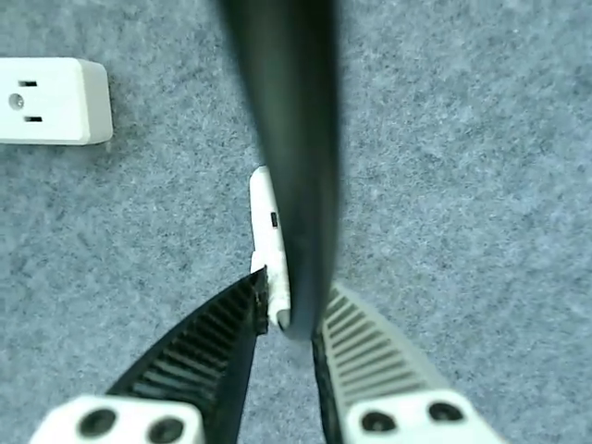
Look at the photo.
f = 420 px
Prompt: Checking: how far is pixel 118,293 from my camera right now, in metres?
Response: 0.19 m

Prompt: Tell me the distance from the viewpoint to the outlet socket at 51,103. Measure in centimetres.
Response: 14 cm

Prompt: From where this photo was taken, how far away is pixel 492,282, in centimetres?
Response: 18 cm

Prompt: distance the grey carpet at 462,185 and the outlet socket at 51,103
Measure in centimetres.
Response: 15 cm

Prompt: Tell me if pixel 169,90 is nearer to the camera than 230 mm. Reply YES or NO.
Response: YES

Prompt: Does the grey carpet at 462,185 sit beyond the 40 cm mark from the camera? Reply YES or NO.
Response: NO

